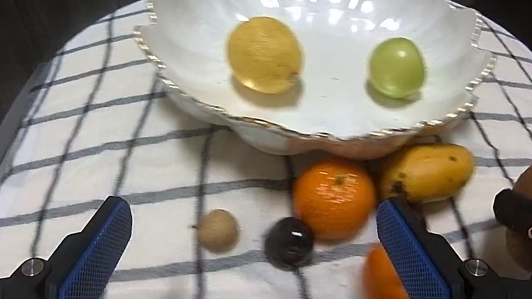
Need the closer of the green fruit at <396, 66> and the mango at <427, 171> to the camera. When the green fruit at <396, 66> and the mango at <427, 171> are compared by distance to the camera, the closer is the mango.
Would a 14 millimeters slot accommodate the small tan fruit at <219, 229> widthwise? No.
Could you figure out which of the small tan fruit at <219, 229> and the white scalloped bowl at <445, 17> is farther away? Of the small tan fruit at <219, 229> and the white scalloped bowl at <445, 17>, the more distant from the viewpoint is the white scalloped bowl.
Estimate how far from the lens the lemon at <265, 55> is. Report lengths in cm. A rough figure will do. The z-distance from the camera to the lemon at <265, 55> is 23 centimeters.
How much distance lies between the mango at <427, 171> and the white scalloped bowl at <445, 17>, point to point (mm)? The real-world distance between the mango at <427, 171> and the white scalloped bowl at <445, 17> is approximately 177 millimeters.
